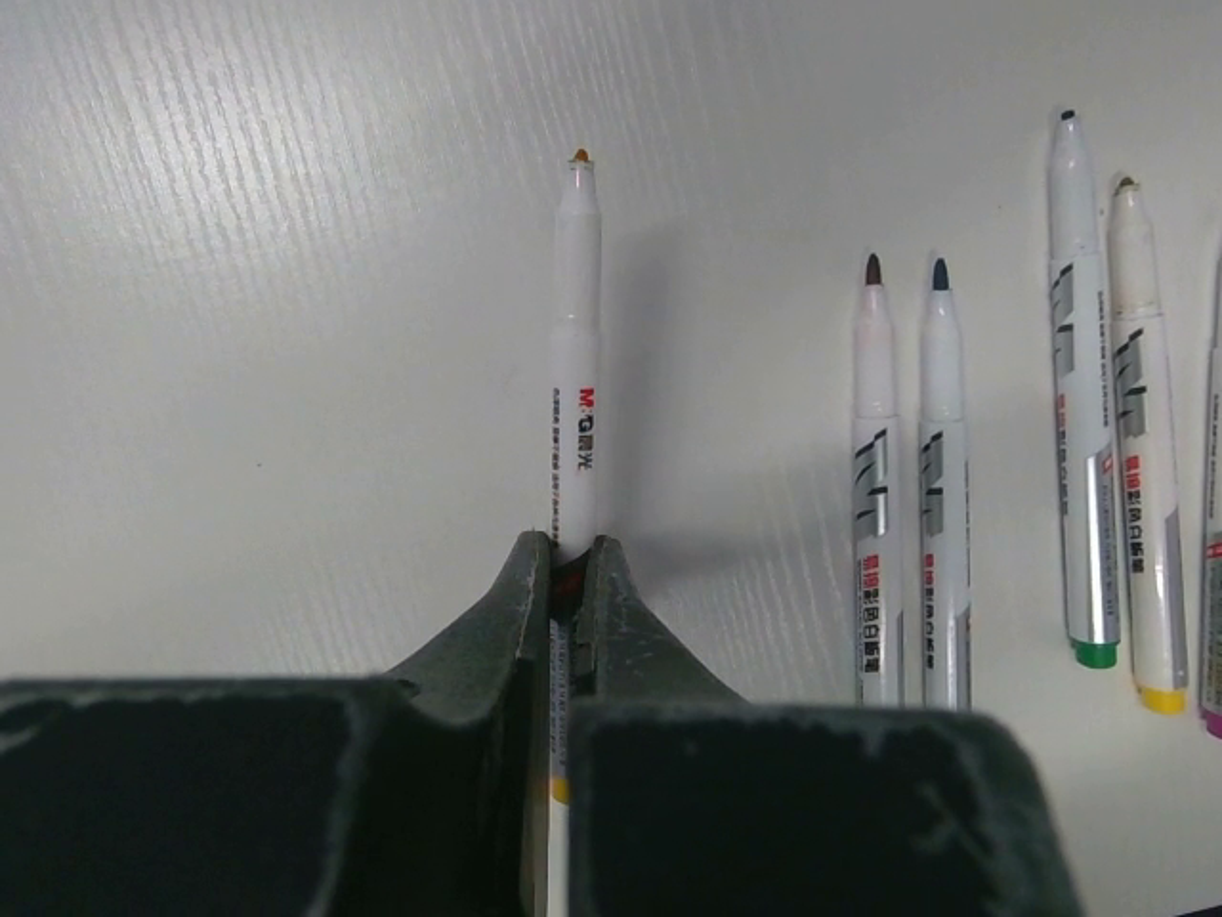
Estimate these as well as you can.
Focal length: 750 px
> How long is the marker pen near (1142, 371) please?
0.129 metres.
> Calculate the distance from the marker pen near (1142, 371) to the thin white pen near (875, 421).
0.063 metres.
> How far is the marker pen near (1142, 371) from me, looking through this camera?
0.169 metres.
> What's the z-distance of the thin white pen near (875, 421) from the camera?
0.169 metres.
